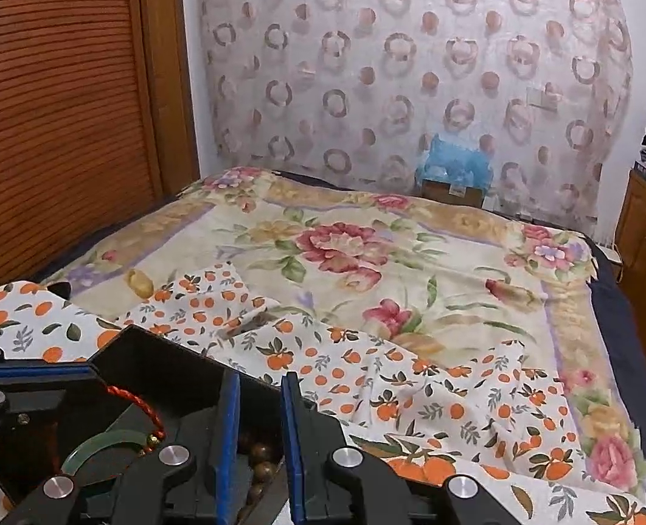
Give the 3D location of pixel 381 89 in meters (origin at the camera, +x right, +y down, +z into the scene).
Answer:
(0.321, -0.866, 1.738)

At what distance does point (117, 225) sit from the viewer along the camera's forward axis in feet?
3.220

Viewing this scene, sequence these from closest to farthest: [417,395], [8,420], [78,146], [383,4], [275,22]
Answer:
[8,420], [417,395], [78,146], [383,4], [275,22]

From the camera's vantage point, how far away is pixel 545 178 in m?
1.603

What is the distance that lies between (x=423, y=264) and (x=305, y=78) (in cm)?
134.8

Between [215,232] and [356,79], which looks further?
[356,79]

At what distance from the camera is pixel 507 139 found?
163.4 cm

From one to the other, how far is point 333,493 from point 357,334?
1.986 ft

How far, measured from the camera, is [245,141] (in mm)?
2102

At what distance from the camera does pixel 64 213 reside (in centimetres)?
86.2

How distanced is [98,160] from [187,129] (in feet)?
3.823

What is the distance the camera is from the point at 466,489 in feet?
0.215

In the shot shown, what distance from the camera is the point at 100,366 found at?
0.184 m

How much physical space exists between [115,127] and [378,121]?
50.40 inches

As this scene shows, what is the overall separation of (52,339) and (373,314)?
59.8 centimetres

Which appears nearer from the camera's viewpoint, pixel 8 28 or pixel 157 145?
pixel 8 28

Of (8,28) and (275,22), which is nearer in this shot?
(8,28)

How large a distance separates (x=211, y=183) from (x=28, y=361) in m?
1.266

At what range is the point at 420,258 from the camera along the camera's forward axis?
96.7cm

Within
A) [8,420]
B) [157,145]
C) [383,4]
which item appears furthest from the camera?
[383,4]

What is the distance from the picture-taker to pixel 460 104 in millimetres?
1654

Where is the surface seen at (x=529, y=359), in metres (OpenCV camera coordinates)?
(0.414, 0.178, 0.640)

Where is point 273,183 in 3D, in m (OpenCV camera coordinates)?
(-0.172, -0.284, 1.315)
